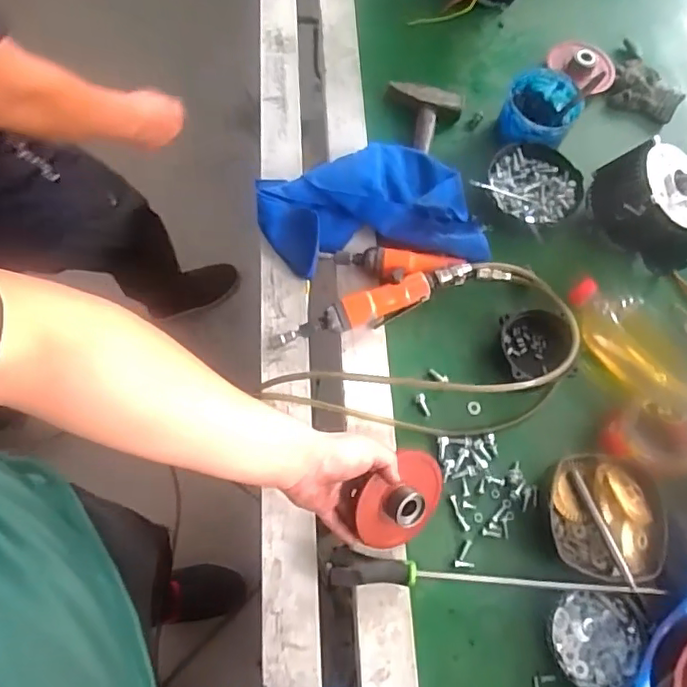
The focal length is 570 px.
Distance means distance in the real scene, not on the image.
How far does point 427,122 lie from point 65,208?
0.542 meters

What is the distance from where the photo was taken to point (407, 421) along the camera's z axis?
2.379 feet

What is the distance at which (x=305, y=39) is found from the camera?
4.912 ft

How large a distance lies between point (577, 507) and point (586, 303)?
0.883 ft

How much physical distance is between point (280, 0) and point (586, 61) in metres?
0.554

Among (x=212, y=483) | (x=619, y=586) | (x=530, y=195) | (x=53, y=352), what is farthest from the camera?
(x=212, y=483)

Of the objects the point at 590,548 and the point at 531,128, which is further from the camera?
the point at 531,128

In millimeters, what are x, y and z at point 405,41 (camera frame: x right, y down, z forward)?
(113, -546, 982)

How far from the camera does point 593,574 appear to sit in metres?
0.651

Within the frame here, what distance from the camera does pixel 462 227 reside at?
31.14 inches

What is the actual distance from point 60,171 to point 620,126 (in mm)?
891

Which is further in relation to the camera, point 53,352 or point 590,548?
point 590,548

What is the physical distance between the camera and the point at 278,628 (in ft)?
2.146

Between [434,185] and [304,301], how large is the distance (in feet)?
0.857

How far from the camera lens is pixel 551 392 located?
0.736 meters

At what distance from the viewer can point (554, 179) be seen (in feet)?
2.676

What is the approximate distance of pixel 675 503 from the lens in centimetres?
67.7

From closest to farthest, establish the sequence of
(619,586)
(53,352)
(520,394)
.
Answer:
(53,352) → (619,586) → (520,394)

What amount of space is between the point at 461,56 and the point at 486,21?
0.272 ft

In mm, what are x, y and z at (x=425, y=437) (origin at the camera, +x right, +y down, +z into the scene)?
(105, 116, 717)

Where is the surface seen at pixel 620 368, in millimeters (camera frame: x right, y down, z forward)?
(372, 32, 745)

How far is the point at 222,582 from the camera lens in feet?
4.368

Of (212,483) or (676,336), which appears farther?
(212,483)
